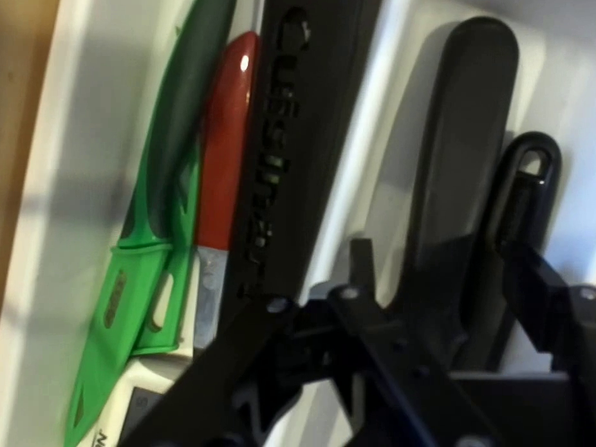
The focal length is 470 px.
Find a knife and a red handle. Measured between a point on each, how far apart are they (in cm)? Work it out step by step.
Knife: pixel (143, 248), depth: about 18.2 cm
Red handle: pixel (226, 118), depth: about 18.6 cm
Difference across the image: about 6.0 cm
Depth difference = 18.6 - 18.2 = 0.4 cm
Straight-line distance = sqrt(difference across the image^2 + depth difference^2) = sqrt(6.0^2 + 0.4^2) = 6.0 cm
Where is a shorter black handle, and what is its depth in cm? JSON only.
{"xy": [523, 195], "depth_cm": 18.6}
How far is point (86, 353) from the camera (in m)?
0.197
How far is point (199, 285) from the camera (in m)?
0.201
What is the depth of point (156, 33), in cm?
18.0
